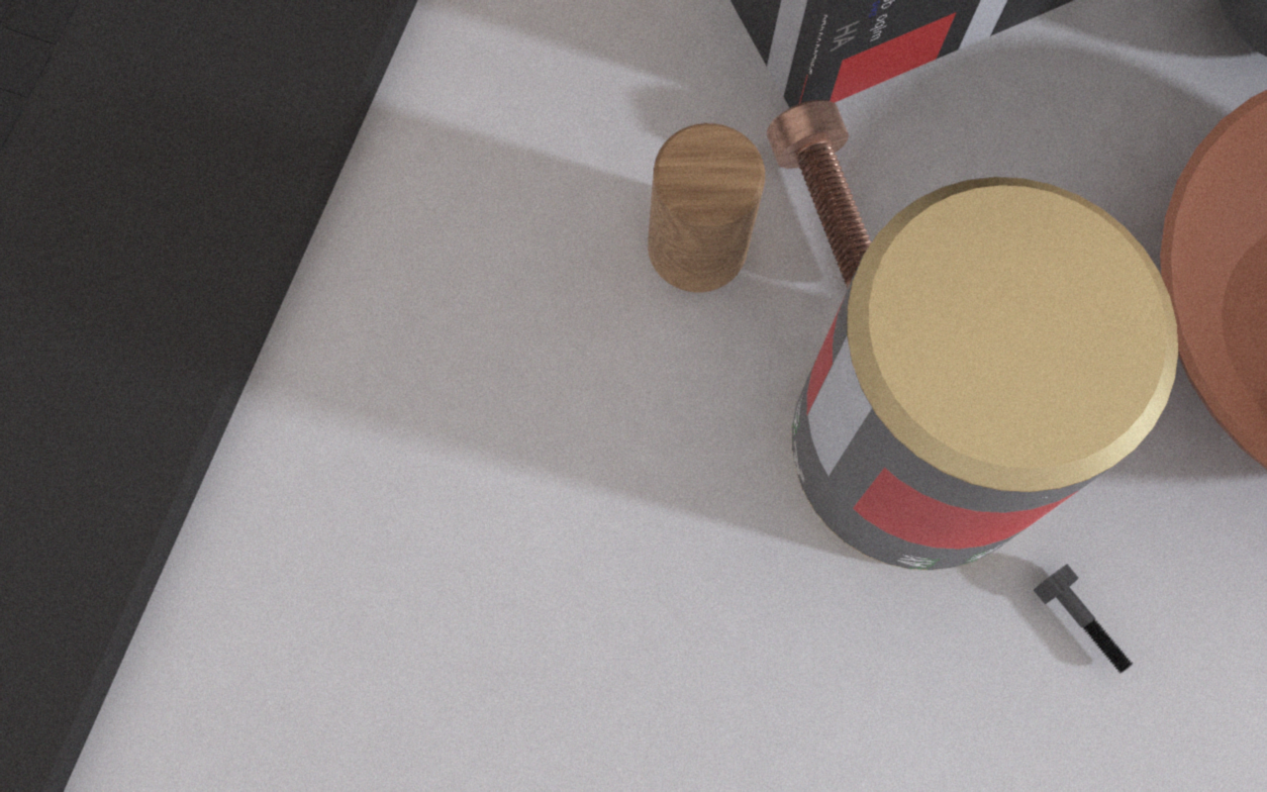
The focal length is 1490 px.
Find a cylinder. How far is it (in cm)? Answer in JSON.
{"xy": [704, 206], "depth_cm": 39.6}
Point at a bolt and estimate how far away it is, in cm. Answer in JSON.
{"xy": [1081, 614], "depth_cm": 41.3}
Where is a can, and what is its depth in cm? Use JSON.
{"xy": [981, 371], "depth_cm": 32.5}
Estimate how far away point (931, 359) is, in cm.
32.5
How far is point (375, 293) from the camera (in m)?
0.44
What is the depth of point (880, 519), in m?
0.38
